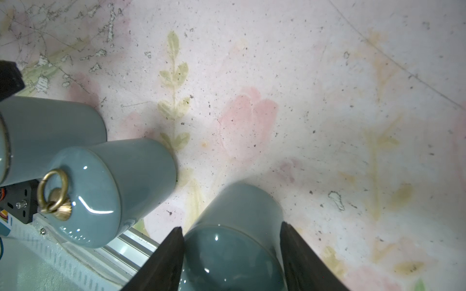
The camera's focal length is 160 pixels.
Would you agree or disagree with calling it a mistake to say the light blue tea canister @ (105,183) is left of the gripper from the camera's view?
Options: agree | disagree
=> disagree
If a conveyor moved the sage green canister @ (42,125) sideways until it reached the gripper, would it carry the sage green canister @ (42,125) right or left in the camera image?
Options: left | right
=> right
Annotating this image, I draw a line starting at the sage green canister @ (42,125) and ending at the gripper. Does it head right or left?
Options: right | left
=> right
